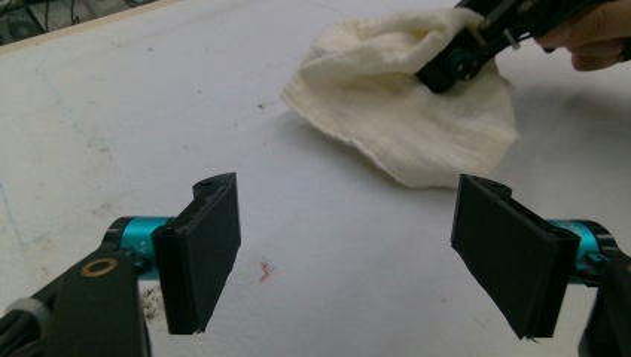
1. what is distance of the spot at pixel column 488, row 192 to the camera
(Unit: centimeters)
8.7
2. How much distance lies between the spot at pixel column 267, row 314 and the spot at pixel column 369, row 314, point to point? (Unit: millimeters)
49
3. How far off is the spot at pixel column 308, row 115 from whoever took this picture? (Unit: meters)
0.223
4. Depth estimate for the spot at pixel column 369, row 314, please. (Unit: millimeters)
153
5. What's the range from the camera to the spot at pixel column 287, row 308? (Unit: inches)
6.1
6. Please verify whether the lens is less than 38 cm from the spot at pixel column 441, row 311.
Yes
